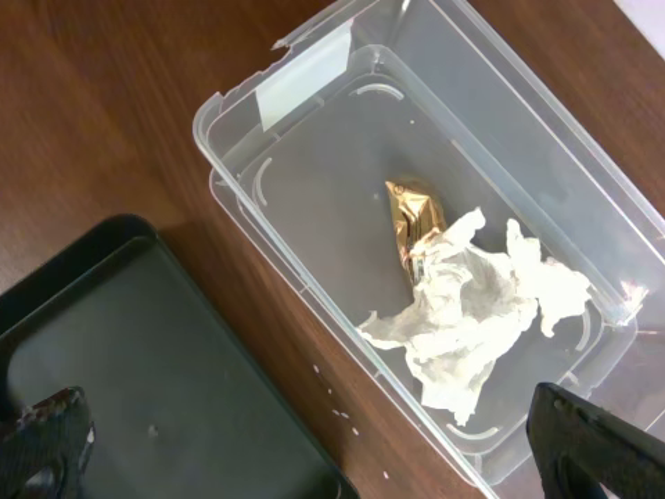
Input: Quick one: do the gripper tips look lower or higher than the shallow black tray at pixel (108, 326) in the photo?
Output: In the photo, the gripper tips appear lower than the shallow black tray at pixel (108, 326).
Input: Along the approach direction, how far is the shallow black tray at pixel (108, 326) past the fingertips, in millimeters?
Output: I'd say 206 mm.
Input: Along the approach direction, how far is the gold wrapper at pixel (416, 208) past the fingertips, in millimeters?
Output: I'd say 242 mm.
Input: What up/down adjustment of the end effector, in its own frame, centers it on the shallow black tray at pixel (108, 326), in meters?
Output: Go 0.126 m down.
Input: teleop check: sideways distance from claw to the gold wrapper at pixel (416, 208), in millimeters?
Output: Probably 75 mm right.
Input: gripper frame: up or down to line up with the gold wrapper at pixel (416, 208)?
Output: Move the gripper down.
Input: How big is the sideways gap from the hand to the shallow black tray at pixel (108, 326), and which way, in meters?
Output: Close to 0.154 m left.
